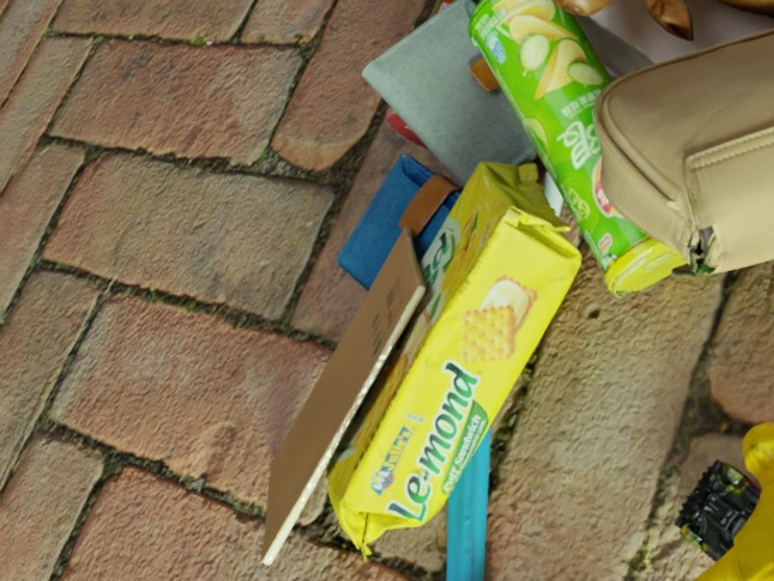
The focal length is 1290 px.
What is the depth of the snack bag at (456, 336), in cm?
83.4
